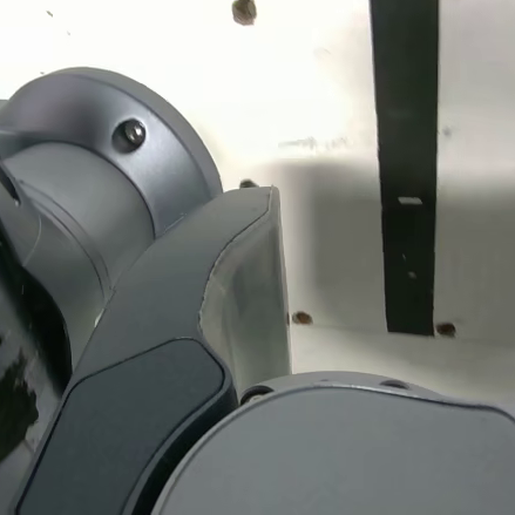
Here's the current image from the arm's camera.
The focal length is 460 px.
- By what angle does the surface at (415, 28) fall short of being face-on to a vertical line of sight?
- 0 deg
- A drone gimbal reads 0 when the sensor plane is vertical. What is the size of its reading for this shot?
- 48 deg
